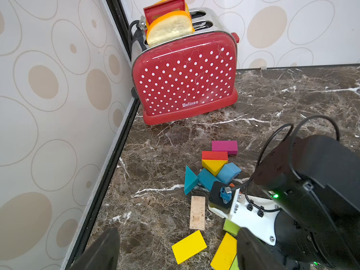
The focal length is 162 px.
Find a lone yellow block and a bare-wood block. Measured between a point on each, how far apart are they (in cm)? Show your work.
Lone yellow block: pixel (188, 247), depth ~ 29.8 cm
Bare-wood block: pixel (198, 212), depth ~ 32.6 cm
Difference in the image plane ~ 5.3 cm
Depth difference = 32.6 - 29.8 = 2.8 cm
Distance = sqrt(difference in the image plane**2 + depth difference**2) = sqrt(5.3**2 + 2.8**2) = 6.0 cm
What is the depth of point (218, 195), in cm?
22.3
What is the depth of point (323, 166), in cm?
11.5
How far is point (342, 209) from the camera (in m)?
0.115
